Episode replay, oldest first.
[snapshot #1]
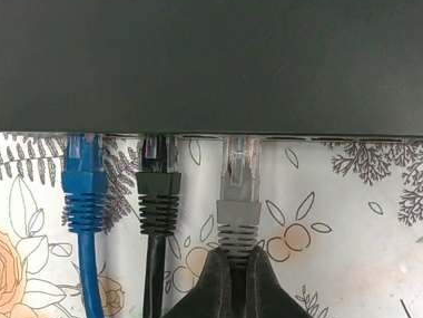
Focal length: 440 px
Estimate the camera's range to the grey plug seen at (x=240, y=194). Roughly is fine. 144 mm
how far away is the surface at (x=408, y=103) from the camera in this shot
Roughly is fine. 117 mm
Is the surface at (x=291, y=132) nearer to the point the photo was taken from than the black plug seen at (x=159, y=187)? Yes
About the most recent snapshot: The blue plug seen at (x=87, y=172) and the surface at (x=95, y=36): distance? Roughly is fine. 46 mm
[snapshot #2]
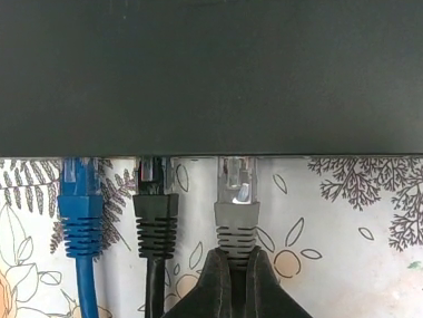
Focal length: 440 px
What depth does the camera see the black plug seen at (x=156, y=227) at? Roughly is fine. 149 mm
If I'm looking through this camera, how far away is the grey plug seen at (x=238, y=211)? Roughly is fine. 138 mm
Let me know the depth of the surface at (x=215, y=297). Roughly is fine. 98 mm
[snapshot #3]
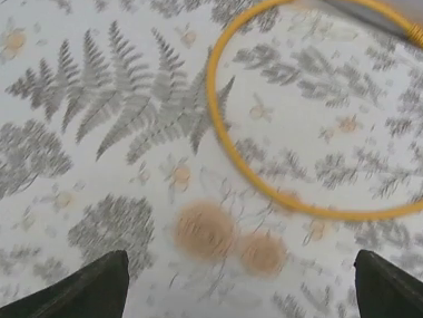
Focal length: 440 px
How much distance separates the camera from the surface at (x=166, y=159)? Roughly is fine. 303 mm
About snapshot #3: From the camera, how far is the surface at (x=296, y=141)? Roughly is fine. 301 mm
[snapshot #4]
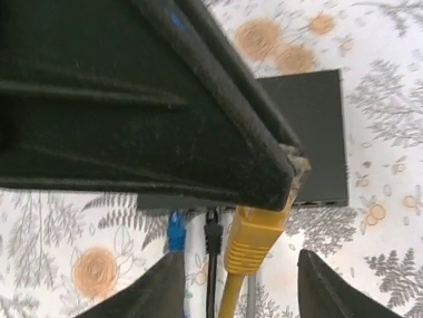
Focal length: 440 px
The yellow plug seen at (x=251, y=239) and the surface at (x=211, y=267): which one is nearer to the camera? The yellow plug seen at (x=251, y=239)
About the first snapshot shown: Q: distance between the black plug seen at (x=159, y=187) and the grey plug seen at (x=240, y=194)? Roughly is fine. 28 mm
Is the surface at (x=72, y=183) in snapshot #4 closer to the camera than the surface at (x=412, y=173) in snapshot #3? Yes
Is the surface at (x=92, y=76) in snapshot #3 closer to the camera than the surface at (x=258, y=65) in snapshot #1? No
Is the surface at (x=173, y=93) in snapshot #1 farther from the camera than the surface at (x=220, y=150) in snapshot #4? Yes
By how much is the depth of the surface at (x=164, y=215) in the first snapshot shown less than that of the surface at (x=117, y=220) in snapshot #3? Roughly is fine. 143 mm
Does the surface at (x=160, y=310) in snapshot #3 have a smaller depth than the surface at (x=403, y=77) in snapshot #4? Yes
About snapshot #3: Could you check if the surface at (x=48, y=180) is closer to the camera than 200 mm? No
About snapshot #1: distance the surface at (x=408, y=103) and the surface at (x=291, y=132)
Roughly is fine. 33 mm
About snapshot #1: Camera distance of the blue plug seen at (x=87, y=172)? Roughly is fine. 158 mm
